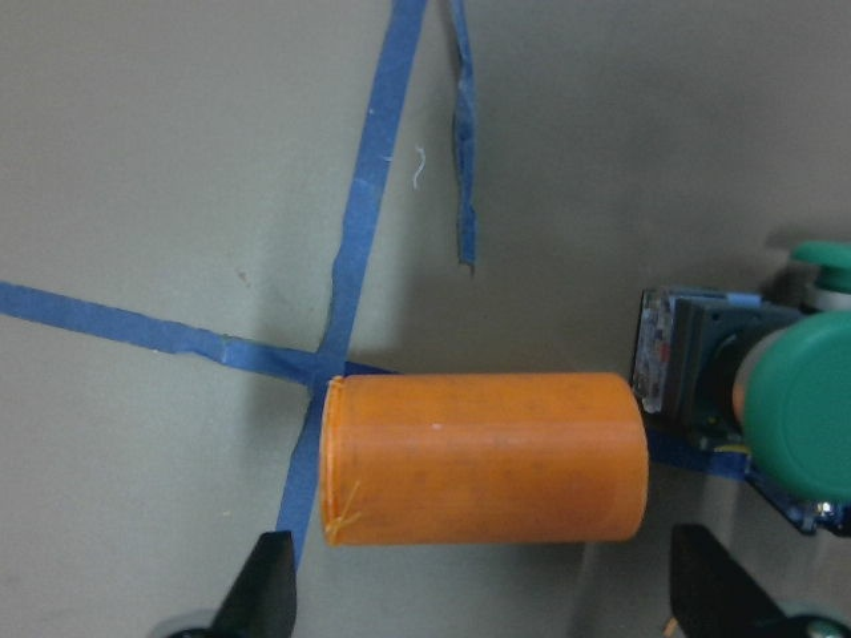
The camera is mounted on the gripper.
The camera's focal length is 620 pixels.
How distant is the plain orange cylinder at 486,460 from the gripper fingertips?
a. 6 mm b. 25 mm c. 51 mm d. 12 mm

b

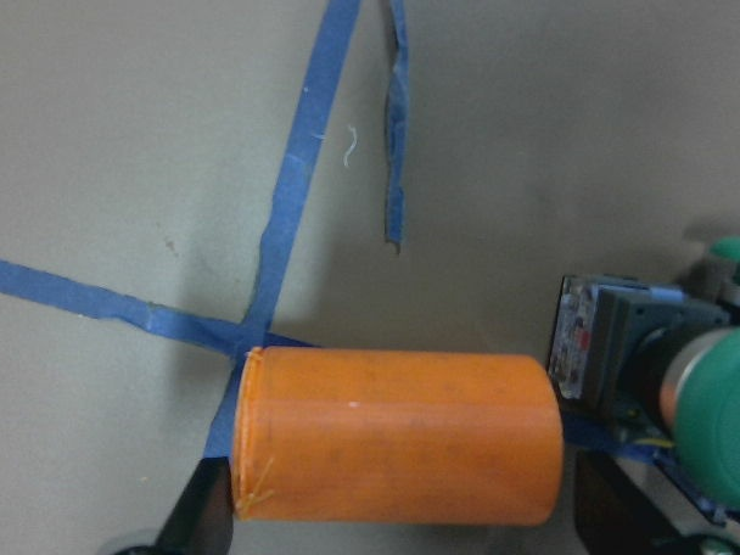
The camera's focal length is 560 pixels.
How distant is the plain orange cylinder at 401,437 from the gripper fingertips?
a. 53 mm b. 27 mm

b

